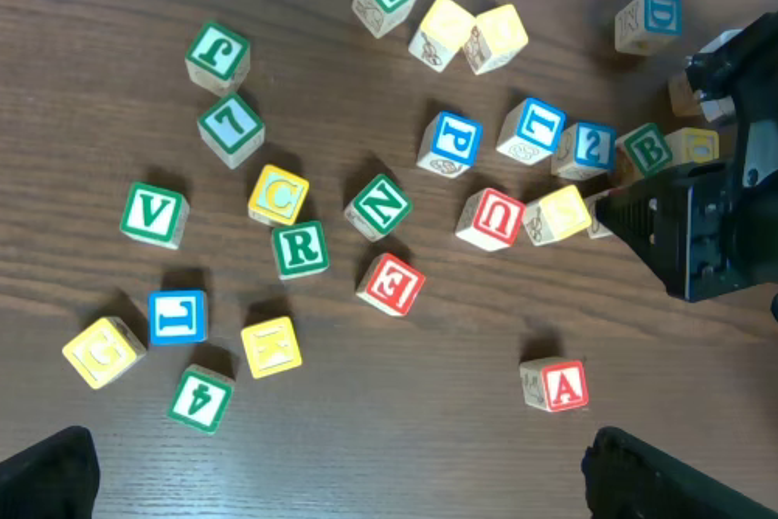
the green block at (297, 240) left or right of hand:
left
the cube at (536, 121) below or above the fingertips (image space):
above
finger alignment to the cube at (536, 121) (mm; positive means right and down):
[+134, -18]
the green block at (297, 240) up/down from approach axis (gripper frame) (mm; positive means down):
+42
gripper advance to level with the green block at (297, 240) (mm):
215
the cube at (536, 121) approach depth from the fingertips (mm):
280
